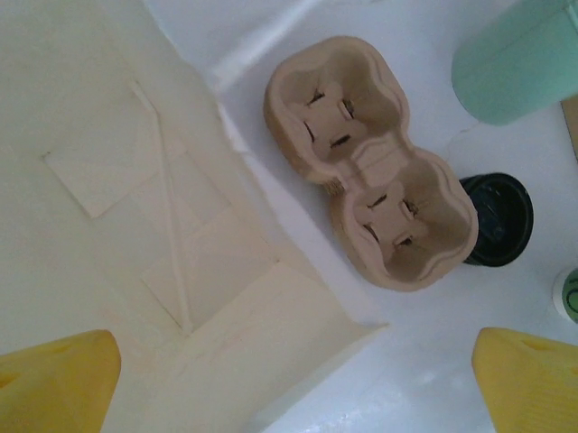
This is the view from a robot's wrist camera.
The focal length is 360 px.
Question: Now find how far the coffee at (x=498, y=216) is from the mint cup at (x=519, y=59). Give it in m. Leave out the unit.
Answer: 0.146

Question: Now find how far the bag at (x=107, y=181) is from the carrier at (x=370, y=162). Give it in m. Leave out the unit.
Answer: 0.232

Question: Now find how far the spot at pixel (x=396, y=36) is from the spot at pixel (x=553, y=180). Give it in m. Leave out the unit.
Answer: 0.241

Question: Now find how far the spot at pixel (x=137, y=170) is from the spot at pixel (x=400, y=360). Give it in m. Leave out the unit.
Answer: 0.314

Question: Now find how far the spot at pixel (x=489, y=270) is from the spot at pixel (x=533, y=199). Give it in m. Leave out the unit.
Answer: 0.098

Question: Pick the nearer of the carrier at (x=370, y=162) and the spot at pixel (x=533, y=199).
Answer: carrier at (x=370, y=162)

